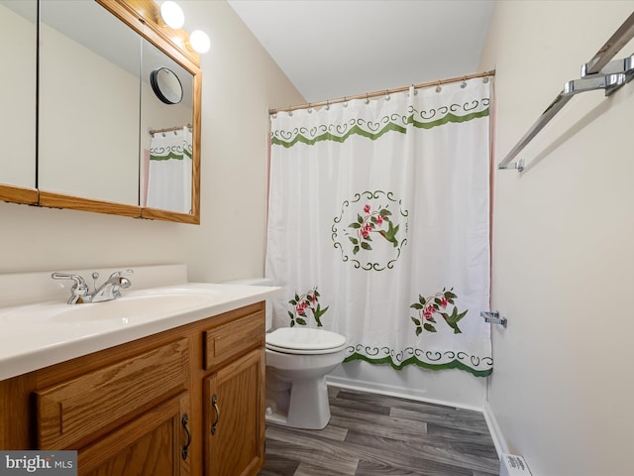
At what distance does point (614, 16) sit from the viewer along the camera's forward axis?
66 centimetres

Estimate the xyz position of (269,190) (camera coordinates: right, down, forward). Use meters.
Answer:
(-0.36, -0.36, 2.26)

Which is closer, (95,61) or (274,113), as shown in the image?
(95,61)

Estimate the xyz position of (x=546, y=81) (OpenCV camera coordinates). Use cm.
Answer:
(81, -55, 104)

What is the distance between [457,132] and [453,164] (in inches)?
7.7

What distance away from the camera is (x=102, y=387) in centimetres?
62

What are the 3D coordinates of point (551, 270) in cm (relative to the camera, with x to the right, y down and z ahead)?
(77, 11, 96)

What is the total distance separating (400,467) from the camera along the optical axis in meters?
1.35

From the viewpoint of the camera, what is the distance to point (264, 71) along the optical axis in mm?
2203

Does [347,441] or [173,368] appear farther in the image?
[347,441]

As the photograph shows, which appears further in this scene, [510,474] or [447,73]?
[447,73]

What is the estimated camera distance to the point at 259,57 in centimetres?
214

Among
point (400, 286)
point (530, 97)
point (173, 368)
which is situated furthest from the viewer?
point (400, 286)

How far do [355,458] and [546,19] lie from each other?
6.41 feet

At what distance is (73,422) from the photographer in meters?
0.57

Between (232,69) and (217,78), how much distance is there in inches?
7.6

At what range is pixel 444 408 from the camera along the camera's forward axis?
1.85m

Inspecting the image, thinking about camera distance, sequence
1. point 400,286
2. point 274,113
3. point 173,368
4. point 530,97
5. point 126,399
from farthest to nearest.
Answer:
point 274,113 → point 400,286 → point 530,97 → point 173,368 → point 126,399

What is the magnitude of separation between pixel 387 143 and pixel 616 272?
150cm

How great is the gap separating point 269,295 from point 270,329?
940 mm

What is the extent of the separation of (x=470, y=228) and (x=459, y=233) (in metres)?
0.07

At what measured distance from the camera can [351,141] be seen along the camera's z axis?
6.71 feet

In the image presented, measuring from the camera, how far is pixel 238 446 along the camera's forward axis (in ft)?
3.53
